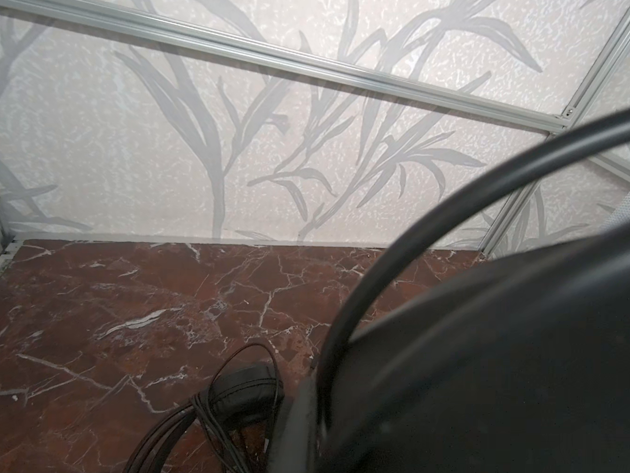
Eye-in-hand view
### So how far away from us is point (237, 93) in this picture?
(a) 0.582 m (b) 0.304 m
a

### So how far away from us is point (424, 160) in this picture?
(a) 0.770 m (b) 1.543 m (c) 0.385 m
a

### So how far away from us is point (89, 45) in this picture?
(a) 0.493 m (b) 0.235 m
a

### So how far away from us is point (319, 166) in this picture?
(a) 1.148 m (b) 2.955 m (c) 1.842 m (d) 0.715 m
d

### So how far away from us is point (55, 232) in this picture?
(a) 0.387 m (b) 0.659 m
b

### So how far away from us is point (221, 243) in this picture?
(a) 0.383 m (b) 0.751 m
b

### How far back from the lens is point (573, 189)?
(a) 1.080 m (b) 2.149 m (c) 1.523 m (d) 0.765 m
d

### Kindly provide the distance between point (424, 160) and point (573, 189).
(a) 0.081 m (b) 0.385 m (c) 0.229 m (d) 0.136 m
b

